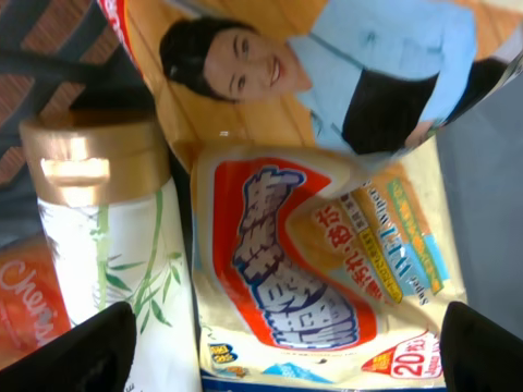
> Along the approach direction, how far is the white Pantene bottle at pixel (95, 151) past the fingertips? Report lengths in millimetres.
42 millimetres
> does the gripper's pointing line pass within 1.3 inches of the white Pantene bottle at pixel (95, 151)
no
